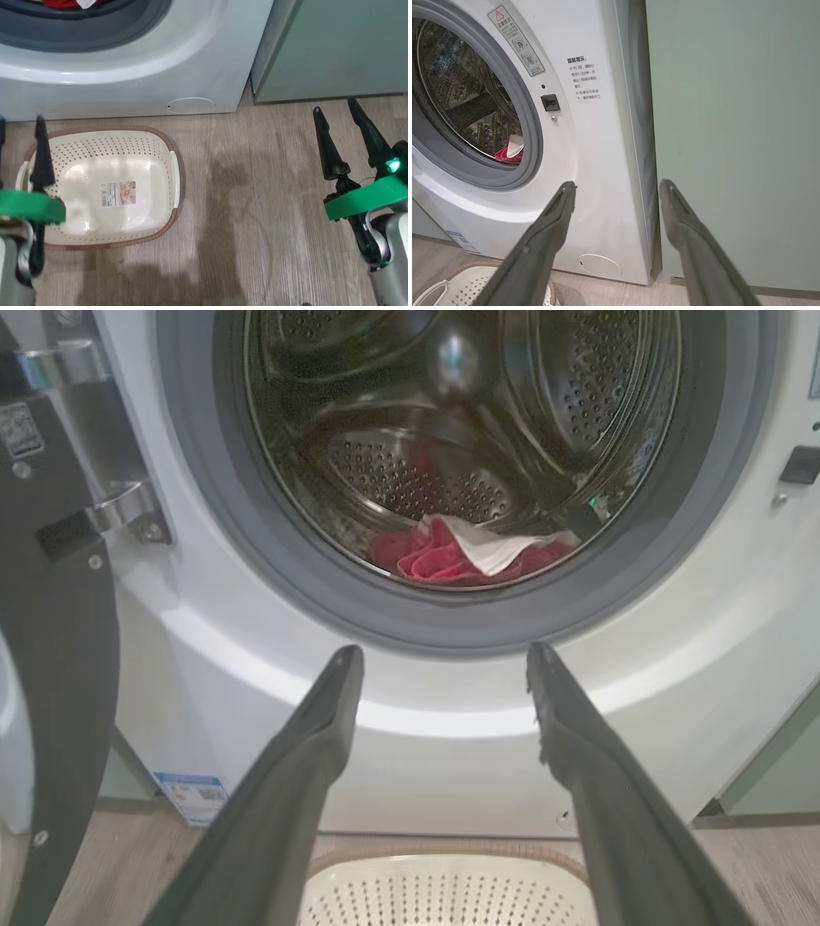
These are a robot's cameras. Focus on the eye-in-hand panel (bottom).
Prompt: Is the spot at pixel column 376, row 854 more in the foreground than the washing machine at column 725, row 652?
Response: No

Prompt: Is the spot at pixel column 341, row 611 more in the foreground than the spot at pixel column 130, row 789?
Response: Yes

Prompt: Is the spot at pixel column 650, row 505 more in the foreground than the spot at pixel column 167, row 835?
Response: Yes

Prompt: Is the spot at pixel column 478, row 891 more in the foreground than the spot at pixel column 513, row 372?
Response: Yes

